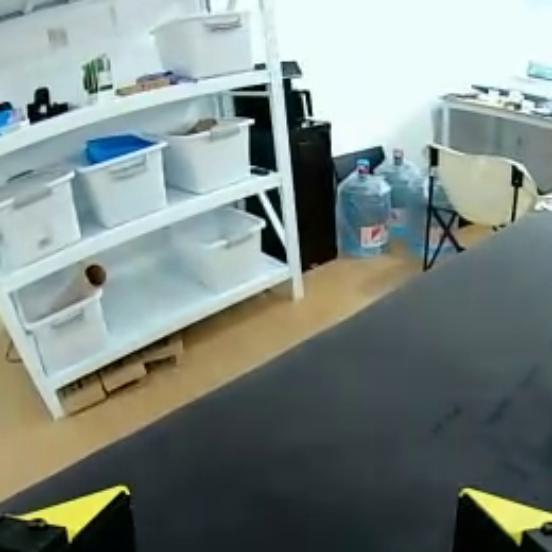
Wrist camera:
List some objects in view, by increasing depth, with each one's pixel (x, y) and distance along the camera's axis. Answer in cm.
1. white storage bin: [194, 45], 118.0 cm
2. white metal shelf: [96, 240], 126.5 cm
3. white storage bin: [122, 190], 127.0 cm
4. blue plastic tray: [100, 149], 132.7 cm
5. white storage bin: [66, 336], 135.9 cm
6. white storage bin: [202, 162], 141.3 cm
7. white storage bin: [221, 249], 160.6 cm
8. white metal shelf: [141, 308], 162.6 cm
9. large water bottle: [406, 181], 199.5 cm
10. large water bottle: [364, 200], 199.6 cm

